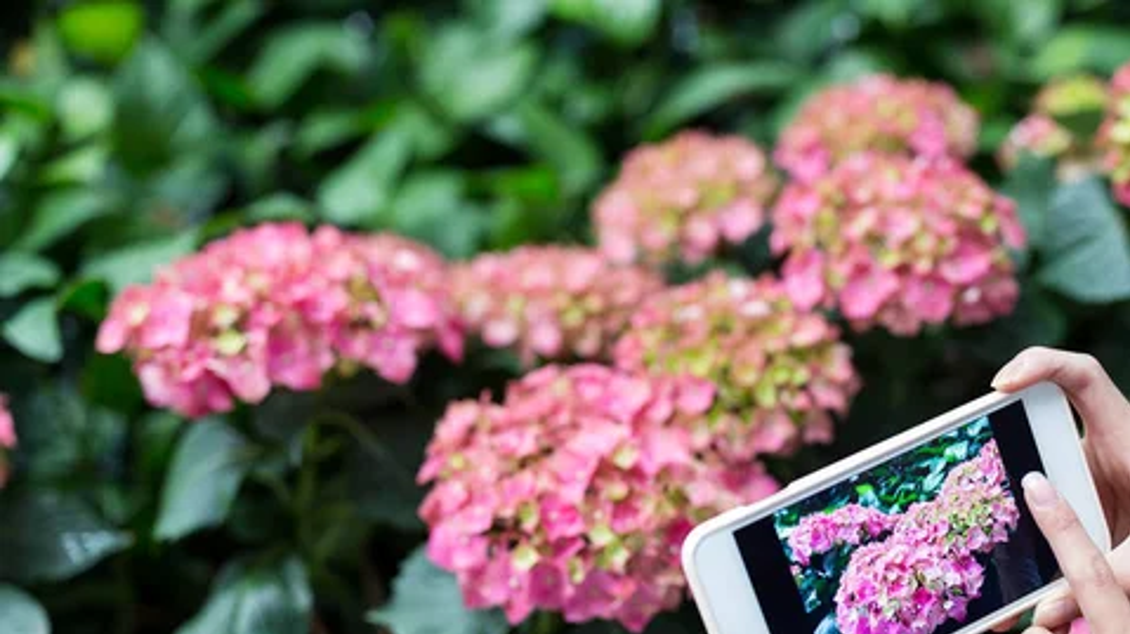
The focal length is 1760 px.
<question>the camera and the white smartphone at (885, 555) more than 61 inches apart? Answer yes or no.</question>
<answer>no</answer>
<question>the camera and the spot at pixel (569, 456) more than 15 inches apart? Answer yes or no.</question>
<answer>yes</answer>
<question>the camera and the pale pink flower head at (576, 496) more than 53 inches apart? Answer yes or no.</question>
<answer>no</answer>
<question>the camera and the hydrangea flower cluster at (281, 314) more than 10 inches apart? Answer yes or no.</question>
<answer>yes</answer>
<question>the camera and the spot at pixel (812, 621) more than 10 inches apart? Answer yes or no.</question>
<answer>yes</answer>
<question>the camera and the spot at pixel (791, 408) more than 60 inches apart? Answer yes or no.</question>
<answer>no</answer>
